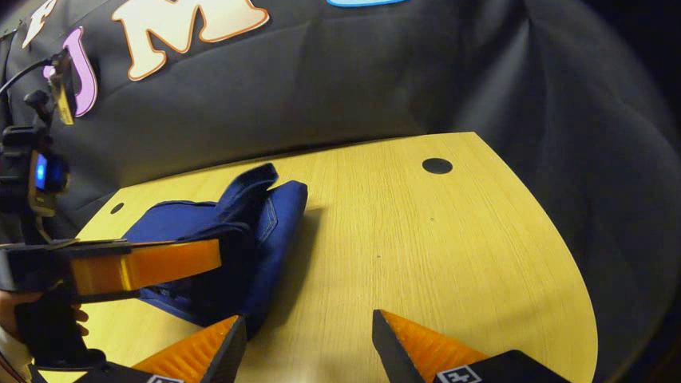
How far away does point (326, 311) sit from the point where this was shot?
Somewhere near 0.245 m.

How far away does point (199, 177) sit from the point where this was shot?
Somewhere near 0.552 m.

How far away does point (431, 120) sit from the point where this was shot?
Somewhere near 0.514 m.

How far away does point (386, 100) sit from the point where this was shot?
Somewhere near 0.482 m.

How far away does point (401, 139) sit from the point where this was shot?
Somewhere near 0.538 m.

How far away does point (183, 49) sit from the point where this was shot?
Somewhere near 0.369 m.

